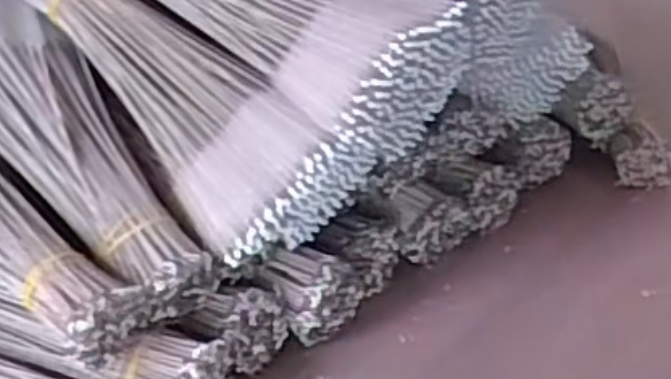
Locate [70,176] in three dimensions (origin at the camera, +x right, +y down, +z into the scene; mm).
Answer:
(-144, -7, 524)

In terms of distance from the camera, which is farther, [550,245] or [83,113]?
[550,245]

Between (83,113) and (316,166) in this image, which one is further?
(83,113)

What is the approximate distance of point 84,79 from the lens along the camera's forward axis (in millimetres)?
556

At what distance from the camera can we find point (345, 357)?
0.533 metres

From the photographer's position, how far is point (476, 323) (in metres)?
0.550

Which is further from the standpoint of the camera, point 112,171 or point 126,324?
point 112,171

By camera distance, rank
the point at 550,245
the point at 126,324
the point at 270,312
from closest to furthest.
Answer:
the point at 126,324
the point at 270,312
the point at 550,245

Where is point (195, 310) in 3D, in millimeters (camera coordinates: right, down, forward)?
(-74, 64, 511)

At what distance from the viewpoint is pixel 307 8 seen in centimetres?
52.3

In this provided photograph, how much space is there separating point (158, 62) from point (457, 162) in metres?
0.220

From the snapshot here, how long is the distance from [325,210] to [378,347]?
0.083 m

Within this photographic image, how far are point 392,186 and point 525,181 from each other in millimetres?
132

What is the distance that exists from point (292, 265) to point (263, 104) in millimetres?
97

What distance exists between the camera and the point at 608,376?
0.501m

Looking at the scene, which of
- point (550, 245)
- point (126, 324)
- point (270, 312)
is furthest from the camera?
point (550, 245)

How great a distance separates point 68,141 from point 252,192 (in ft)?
0.400

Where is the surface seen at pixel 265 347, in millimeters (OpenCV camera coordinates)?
(-38, 86, 524)

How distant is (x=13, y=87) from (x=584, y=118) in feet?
1.248

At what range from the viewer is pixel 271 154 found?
48.6cm

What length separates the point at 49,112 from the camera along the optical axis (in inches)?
21.49

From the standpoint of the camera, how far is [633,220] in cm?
64.9

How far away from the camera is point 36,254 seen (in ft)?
1.570
